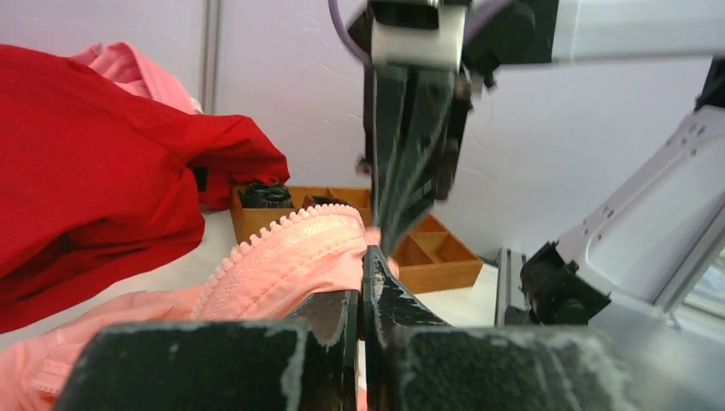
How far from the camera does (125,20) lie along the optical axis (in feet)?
2.05

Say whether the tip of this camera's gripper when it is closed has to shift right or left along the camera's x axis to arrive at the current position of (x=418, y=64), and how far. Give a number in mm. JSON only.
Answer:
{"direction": "right", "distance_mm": 34}

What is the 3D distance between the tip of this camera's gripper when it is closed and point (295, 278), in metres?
0.05

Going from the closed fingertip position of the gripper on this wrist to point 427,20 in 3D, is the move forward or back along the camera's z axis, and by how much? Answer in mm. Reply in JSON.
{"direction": "forward", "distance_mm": 73}

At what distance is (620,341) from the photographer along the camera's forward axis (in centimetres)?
55.1

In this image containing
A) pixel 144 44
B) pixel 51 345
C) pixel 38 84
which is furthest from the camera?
pixel 144 44

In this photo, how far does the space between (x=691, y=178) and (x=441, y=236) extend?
0.36m

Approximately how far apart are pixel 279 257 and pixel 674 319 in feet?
2.62

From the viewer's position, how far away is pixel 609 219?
0.37 metres

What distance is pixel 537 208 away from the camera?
0.70m

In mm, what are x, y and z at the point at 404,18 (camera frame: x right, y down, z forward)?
(23, -116, 227)

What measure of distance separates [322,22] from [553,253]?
1.951ft

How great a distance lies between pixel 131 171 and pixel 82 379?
17.08 inches

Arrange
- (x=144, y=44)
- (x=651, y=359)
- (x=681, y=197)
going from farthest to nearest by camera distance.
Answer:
(x=144, y=44) > (x=651, y=359) > (x=681, y=197)

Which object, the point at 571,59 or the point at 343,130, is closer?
the point at 571,59

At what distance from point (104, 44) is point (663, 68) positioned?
0.90m

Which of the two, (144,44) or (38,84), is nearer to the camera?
(38,84)

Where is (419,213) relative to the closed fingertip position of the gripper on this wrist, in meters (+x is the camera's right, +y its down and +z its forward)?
(0.039, -0.013, 0.121)

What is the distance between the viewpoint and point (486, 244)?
2.486 ft

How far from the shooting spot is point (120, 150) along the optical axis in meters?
0.40

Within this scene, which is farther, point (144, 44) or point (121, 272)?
point (144, 44)

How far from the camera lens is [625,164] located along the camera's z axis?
630 mm

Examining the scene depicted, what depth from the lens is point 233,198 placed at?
58.4 cm

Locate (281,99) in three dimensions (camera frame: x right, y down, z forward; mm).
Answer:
(-188, -232, 803)

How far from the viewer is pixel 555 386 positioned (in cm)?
3.0

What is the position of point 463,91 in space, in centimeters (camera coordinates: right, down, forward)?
(6.3, -7.6, 24.2)

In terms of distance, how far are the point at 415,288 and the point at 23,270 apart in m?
0.45
